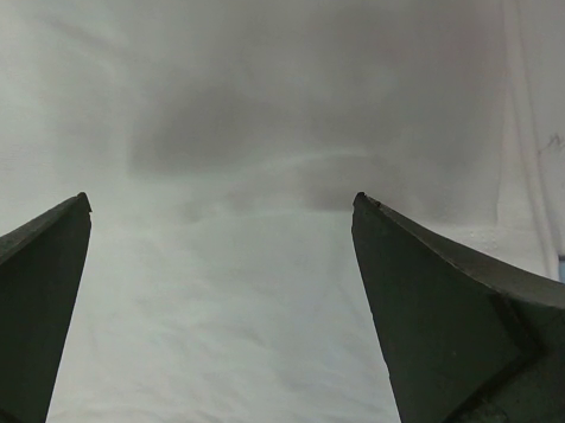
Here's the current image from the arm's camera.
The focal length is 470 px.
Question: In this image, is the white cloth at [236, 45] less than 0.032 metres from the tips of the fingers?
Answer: No

